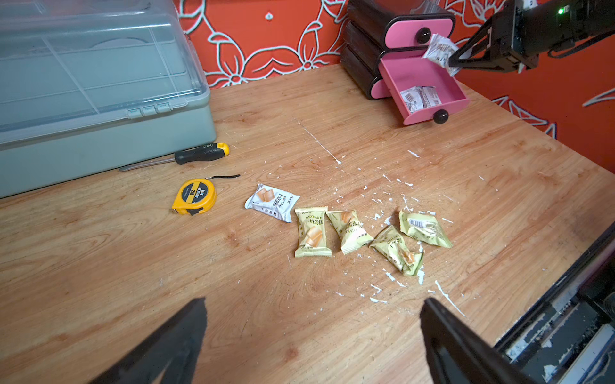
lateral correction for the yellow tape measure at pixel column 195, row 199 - left
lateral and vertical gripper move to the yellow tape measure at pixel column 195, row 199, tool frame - left 186 millimetres, down 87 millimetres
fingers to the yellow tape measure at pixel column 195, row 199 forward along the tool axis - 241 millimetres
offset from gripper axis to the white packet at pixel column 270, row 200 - left 66 millimetres, down 95 millimetres
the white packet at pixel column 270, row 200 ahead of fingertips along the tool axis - 249 millimetres
